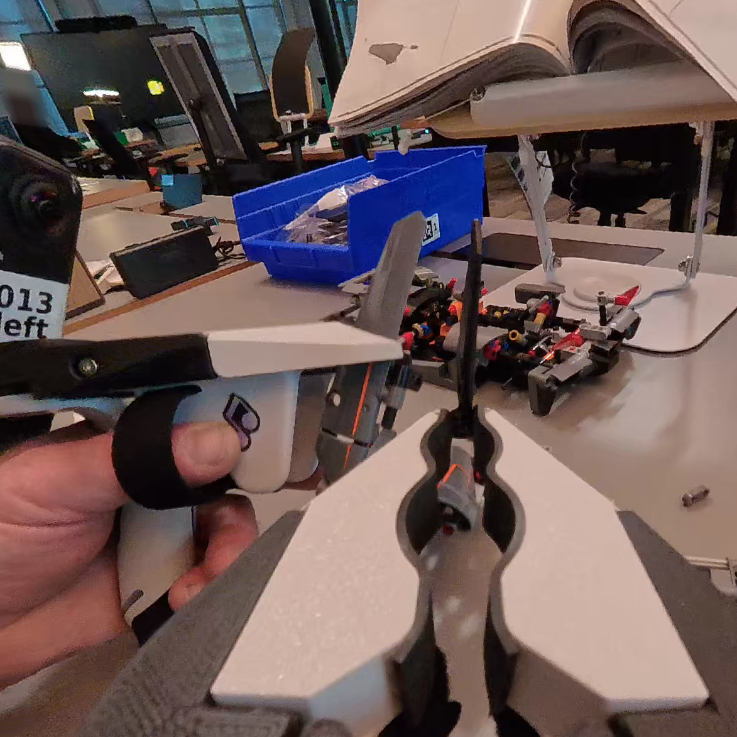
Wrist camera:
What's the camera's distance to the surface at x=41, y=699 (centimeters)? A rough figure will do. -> 24 centimeters.
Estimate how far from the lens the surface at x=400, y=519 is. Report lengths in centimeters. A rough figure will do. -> 9 centimeters.
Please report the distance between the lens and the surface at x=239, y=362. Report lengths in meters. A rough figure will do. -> 0.18 meters.
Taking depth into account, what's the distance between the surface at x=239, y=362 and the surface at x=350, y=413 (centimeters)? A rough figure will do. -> 4 centimeters.
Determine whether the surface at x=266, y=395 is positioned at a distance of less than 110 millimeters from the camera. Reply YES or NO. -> NO.
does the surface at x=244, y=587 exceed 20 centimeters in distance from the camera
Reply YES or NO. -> NO.
